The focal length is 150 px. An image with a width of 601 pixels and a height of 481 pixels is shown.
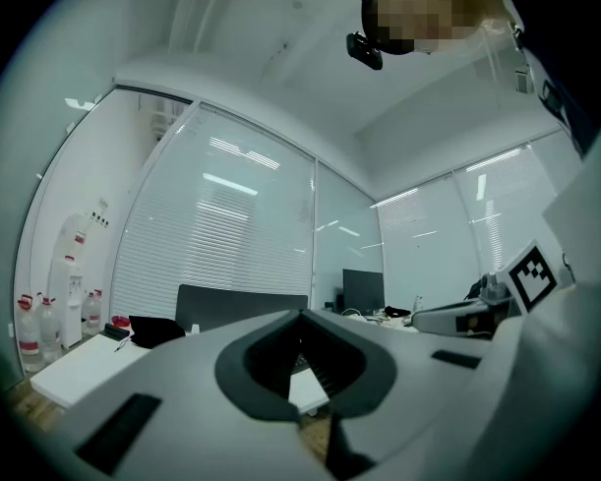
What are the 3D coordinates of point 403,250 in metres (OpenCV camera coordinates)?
(1.319, 0.129, 1.677)

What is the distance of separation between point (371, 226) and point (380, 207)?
46.4cm

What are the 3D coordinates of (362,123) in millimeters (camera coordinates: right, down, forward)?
(1103, -2063, 2095)

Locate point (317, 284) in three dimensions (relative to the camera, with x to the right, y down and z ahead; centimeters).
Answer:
(12.9, 34.3, 111.5)

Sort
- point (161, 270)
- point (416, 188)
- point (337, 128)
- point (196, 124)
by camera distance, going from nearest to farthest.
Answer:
point (161, 270) → point (196, 124) → point (416, 188) → point (337, 128)

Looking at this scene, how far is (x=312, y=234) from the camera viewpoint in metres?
1.206

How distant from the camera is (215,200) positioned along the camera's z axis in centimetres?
81.0

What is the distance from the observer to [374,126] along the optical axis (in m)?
2.182

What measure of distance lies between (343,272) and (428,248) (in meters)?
1.240

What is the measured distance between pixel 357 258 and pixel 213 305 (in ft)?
4.456

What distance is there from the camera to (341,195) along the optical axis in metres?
1.581

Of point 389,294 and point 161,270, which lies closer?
point 161,270

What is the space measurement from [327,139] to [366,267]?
1.667 meters

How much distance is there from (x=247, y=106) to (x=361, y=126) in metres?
2.086

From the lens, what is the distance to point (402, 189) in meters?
1.754

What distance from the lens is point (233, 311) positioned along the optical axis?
70.8 cm

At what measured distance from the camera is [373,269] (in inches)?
65.67

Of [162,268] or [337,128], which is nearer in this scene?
[162,268]

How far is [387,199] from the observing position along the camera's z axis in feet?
6.475

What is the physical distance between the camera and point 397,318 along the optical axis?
1.119 m

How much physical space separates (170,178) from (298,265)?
1.004m

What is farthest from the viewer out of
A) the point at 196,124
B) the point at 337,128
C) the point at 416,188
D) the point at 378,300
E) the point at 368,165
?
the point at 368,165
